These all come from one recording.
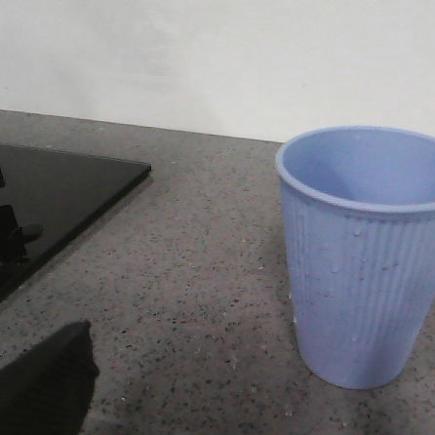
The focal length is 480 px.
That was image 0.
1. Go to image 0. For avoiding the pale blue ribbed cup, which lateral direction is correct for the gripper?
Left
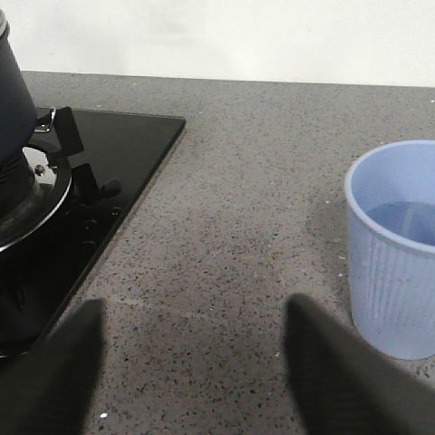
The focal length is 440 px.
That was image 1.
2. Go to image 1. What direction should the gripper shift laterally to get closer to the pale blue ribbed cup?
Right
